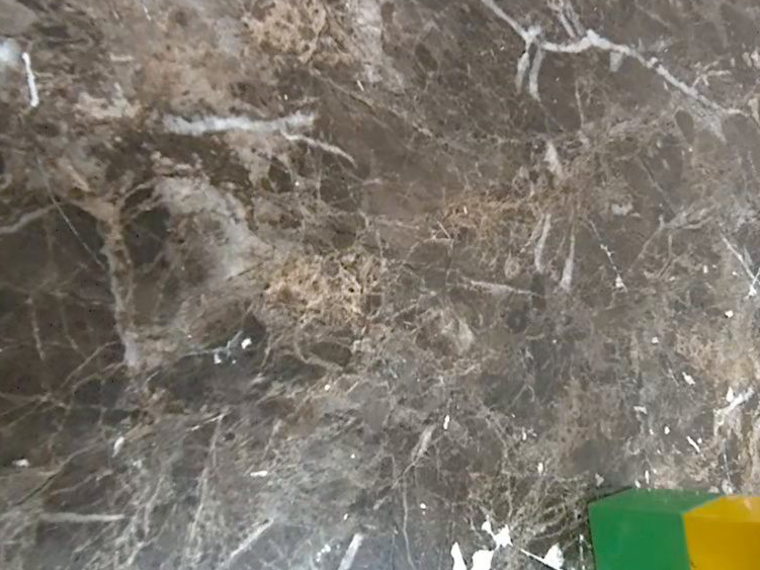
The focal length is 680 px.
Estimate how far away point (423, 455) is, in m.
0.213
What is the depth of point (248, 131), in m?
0.195
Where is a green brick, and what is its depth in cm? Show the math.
Position in the image: (635, 520)
Opposite edges: (592, 538), (688, 553)
Span in the image = √((688 − 592)² + (553 − 538)²) = 97 px
Physical span ≈ 3.4 cm
Depth = focal length × physical span / span in the image = 680 × 3.4 / 97 = 23.8 cm
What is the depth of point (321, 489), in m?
0.190
